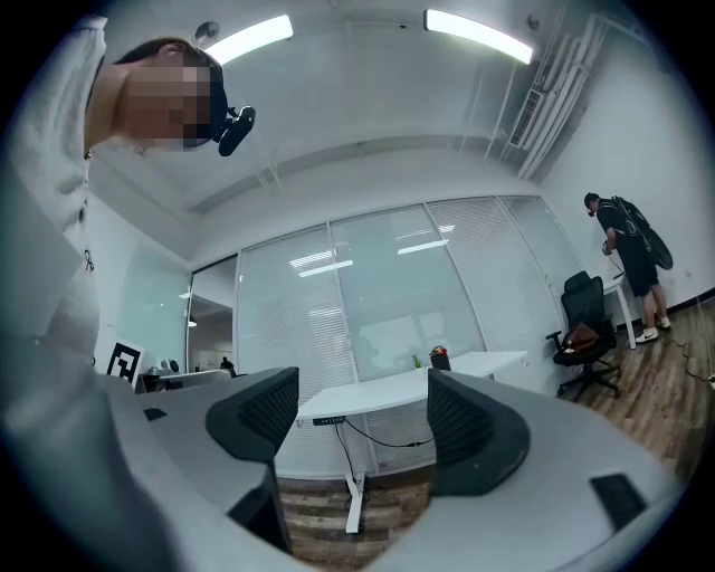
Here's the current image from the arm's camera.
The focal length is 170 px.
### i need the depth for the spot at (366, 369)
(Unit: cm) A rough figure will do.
It's roughly 121 centimeters from the lens.

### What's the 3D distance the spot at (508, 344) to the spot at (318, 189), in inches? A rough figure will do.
Estimated: 102 inches.

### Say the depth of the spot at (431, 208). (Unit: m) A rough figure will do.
I'd say 1.69 meters.

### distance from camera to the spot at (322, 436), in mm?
The spot at (322, 436) sits about 1018 millimeters away.

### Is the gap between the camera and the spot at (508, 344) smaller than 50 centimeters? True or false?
False.

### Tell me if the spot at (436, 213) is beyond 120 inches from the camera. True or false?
False.

